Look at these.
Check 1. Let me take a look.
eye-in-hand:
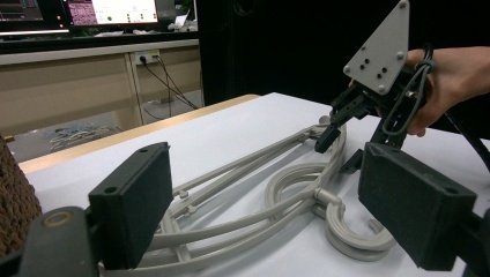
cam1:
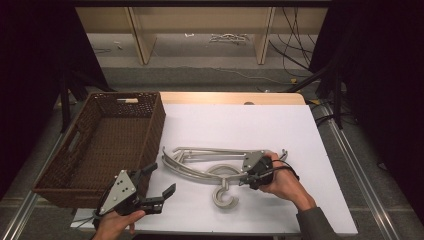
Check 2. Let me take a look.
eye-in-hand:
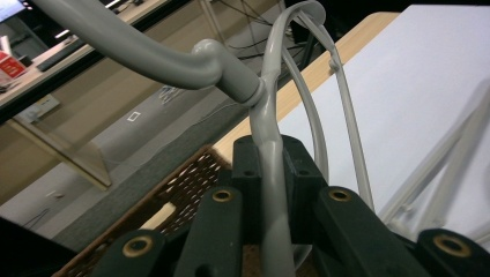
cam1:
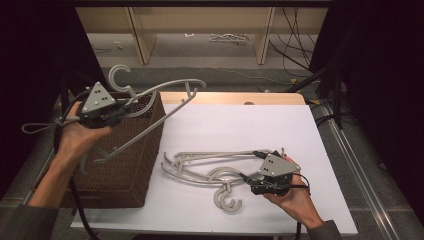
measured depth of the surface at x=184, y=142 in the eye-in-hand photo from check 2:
1668 millimetres
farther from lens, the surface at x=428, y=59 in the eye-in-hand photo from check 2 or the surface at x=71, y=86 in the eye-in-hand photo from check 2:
the surface at x=71, y=86 in the eye-in-hand photo from check 2
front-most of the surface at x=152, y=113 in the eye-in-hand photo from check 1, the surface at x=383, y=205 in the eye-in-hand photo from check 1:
the surface at x=383, y=205 in the eye-in-hand photo from check 1
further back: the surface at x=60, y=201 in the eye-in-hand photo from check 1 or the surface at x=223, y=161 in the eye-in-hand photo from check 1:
the surface at x=223, y=161 in the eye-in-hand photo from check 1
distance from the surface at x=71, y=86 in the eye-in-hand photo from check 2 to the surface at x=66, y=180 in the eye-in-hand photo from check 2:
948 millimetres
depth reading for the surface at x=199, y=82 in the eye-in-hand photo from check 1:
2007 millimetres
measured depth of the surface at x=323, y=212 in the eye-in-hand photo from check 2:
71 millimetres
